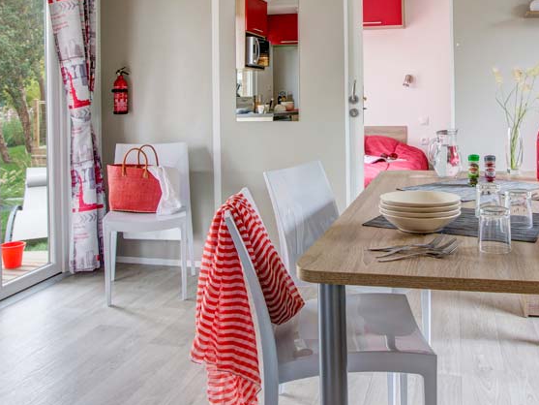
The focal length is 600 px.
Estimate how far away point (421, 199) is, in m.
1.64
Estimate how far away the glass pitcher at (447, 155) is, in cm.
242.6
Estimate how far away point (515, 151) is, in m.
2.47
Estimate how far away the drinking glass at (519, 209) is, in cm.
151.3
